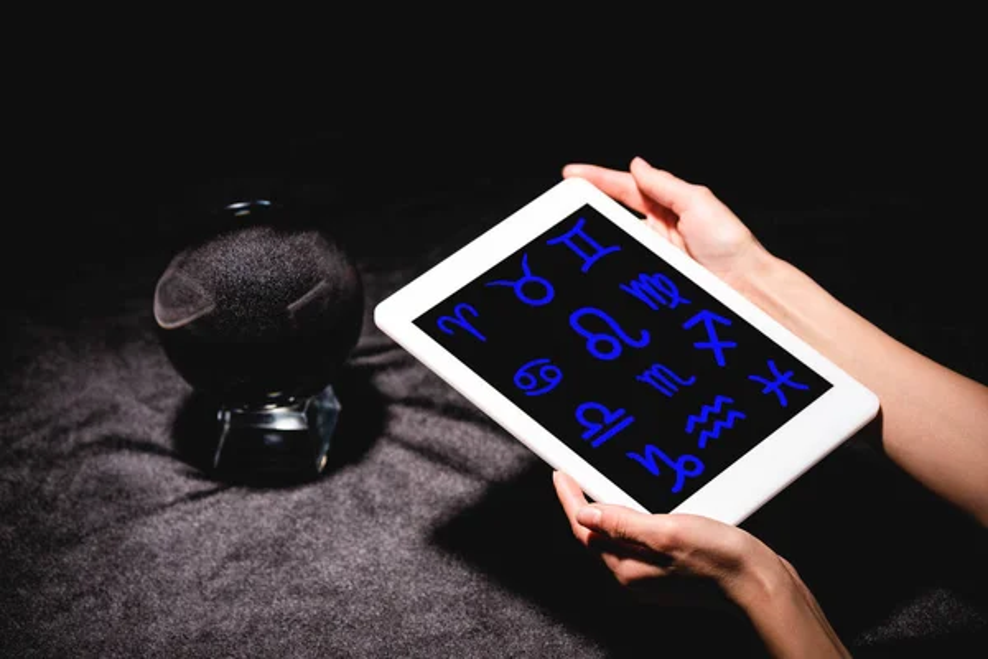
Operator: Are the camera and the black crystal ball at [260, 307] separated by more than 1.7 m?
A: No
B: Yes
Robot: A
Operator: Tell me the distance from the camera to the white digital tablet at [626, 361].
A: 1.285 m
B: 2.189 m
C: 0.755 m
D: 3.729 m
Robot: C
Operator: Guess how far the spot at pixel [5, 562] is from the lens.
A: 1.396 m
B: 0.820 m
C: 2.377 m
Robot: B
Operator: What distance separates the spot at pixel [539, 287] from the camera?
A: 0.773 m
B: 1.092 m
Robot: A
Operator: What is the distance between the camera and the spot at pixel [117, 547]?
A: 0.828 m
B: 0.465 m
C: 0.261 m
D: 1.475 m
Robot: A
